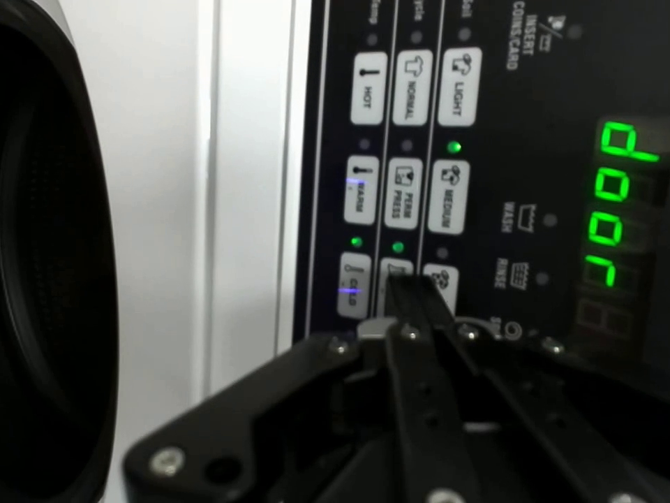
Input: Camera-to-display range?
A. 81.1 cm B. 26.7 cm C. 15.3 cm D. 46.5 cm
Output: C.
Input: From the display located at (x=611, y=185), how far is the dark control strip located at (x=513, y=126)?
A. 2.0 cm B. 3.5 cm
Output: B.
Input: Let me know the length of the display.
A. 6.5 cm B. 2.0 cm C. 3.6 cm
Output: A.
